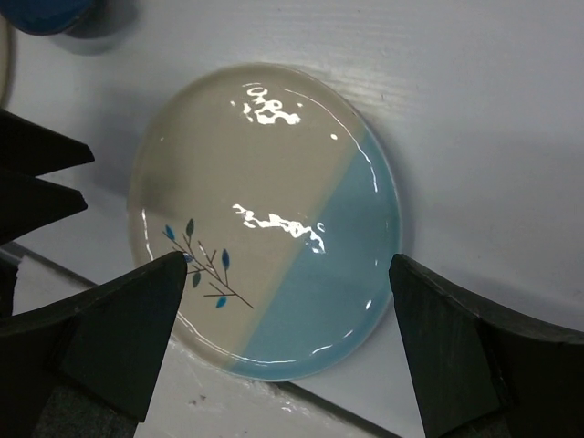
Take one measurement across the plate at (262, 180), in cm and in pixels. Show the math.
True size ≈ 20.9 cm
Edge pixels: (192, 83), (341, 357)
Size in pixels = sqrt((341 - 192)^2 + (357 - 83)^2) = 312 px
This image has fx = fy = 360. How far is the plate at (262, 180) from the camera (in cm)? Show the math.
Distance from the camera = focal length * true size / size in pixels = 360 * 20.9 / 312 = 24.1 cm
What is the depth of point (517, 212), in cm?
17.9
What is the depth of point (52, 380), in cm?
7.1
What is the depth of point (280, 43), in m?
0.22
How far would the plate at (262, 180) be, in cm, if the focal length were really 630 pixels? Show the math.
Distance from the camera = focal length * true size / size in pixels = 630 * 20.9 / 312 = 42.2 cm
